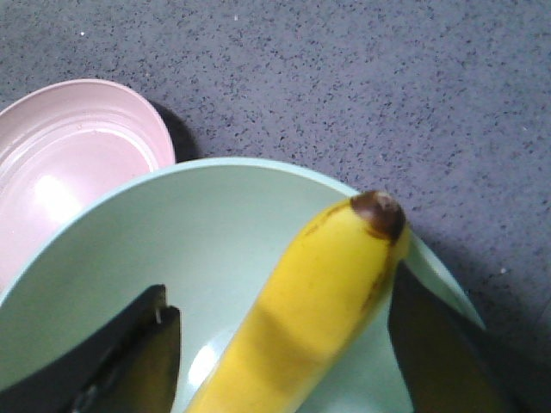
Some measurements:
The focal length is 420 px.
what is the distance from camera to point [504, 114] minus the distance to point [221, 217]
Round it.
Answer:
Approximately 5 centimetres.
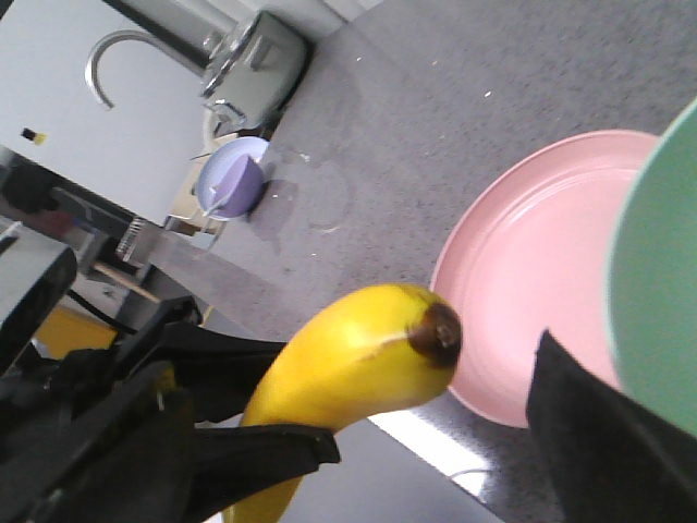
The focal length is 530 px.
what is the distance from camera to point [313, 300] minus the distance to point [579, 420]
Round it.
Answer:
Approximately 52 centimetres.
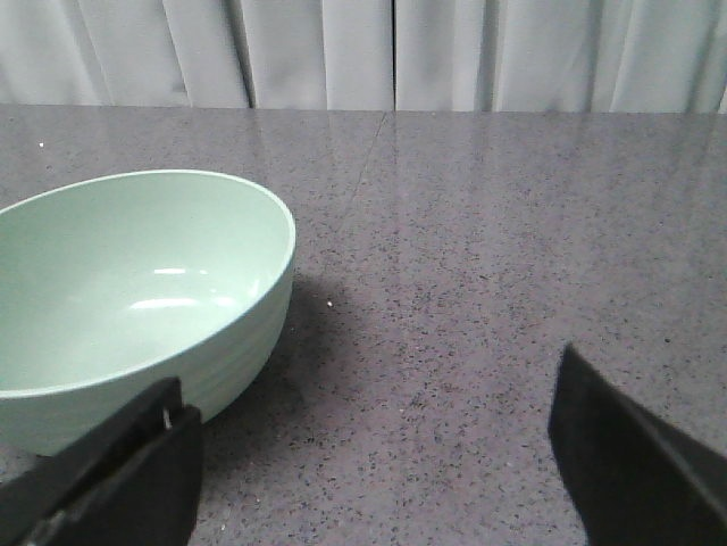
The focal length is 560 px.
what is the distance from camera to point [90, 106] minus the distance to point [155, 295]
Round it.
Answer:
Approximately 38 centimetres.
